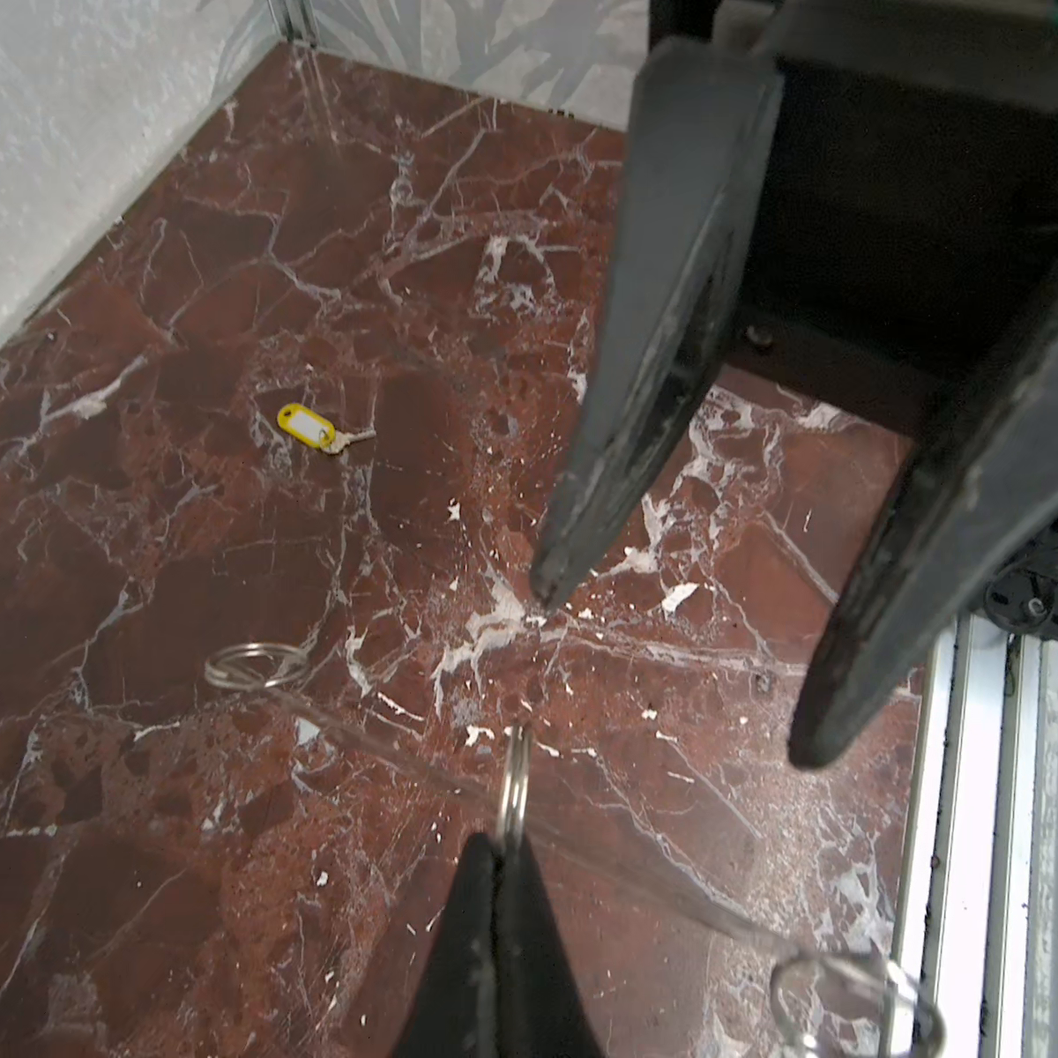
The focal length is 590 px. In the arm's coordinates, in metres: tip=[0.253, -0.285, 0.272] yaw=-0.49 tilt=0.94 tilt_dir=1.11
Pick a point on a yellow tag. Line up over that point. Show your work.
Yellow tag: pixel (301, 420)
Where the gripper would land: (514, 860)
Offset right in the image ≈ -0.151 m
Offset up in the image ≈ 0.270 m
Image right, in the arm's axes = (cos(yaw), sin(yaw)) = (cos(-0.49), sin(-0.49)) = (0.882, -0.471)
Image up, in the arm's axes = (-sin(yaw), cos(yaw)) = (0.471, 0.882)
Move = offset right × image right + offset up × image up = -0.151 × (0.882, -0.471) + 0.270 × (0.471, 0.882) = (-0.006, 0.309) m
Goal = tip + move = (0.253, -0.285) + (-0.006, 0.309) = (0.247, 0.024) m
Distance to move = √((-0.006)² + 0.309²) = 0.309 m
Lined up before the move (within 0.02 m)? 0.309 ≥ 0.02, so no
